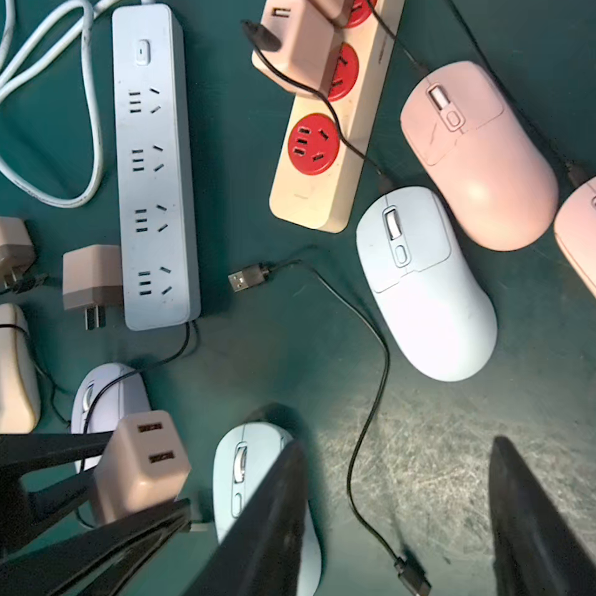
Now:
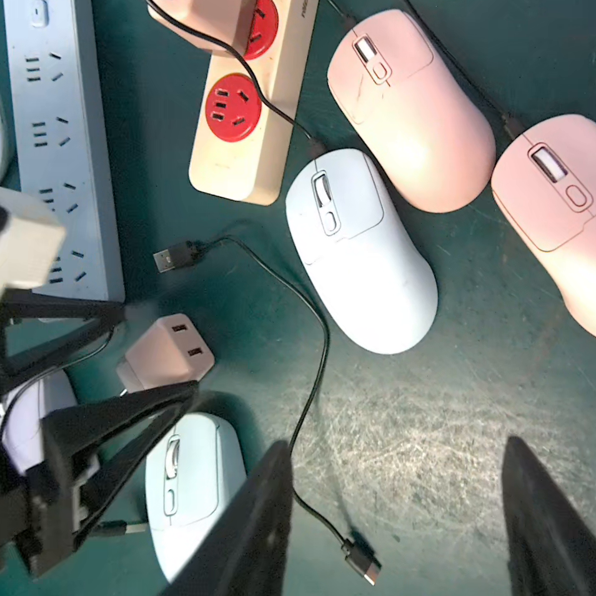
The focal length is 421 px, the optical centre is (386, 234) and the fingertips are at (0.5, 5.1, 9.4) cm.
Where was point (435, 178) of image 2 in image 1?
[500, 219]
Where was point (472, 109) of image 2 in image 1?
[538, 156]
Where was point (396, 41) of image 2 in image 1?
[469, 92]
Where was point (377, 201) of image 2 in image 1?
[445, 238]
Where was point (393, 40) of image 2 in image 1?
[466, 91]
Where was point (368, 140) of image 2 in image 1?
[437, 180]
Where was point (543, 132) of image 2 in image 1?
out of view
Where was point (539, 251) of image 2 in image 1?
out of view
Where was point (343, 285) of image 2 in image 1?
[409, 314]
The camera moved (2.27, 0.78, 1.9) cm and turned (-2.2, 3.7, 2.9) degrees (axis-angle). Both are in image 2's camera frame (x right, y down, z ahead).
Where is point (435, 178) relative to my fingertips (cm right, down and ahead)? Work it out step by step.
In image 1: (500, 219)
Lens distortion: small
With the camera's turn undone = (500, 219) rotated by (2.2, -3.7, -2.9) degrees = (470, 198)
Disparity in x = 470 - 435 = 35 px
Pixels from centre = 470 - 386 = 84 px
Depth = (focal length * move right - pixels from centre * move ahead) / disparity = (421 * 2.27 - 84 * 1.9) / 35 = (955.67 - 159.6) / 35 = 796.07 / 35 = 22.7 cm
Right of the camera ≈ 2.6 cm
Down from the camera ≈ -2.8 cm
From the fingertips = (right, down, depth) - fingertips = (2.6, -2.8, 22.7) - (0.5, 5.1, 9.4) = (2.1, -7.9, 13.3) cm
Between the fingers? no
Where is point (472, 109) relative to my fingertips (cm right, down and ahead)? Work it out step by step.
In image 1: (538, 156)
Lens distortion: small
With the camera's turn undone = (538, 156) rotated by (2.2, -3.7, -2.9) degrees = (505, 134)
Disparity in x = 505 - 472 = 33 px
Pixels from centre = 505 - 386 = 119 px
Depth = (focal length * move right - pixels from centre * move ahead) / disparity = (421 * 2.27 - 119 * 1.9) / 33 = (955.67 - 226.1) / 33 = 729.57 / 33 = 22.1 cm
Right of the camera ≈ 4.5 cm
Down from the camera ≈ -6.2 cm
From the fingertips = (right, down, depth) - fingertips = (4.5, -6.2, 22.1) - (0.5, 5.1, 9.4) = (4.0, -11.3, 12.7) cm
Between the fingers? no
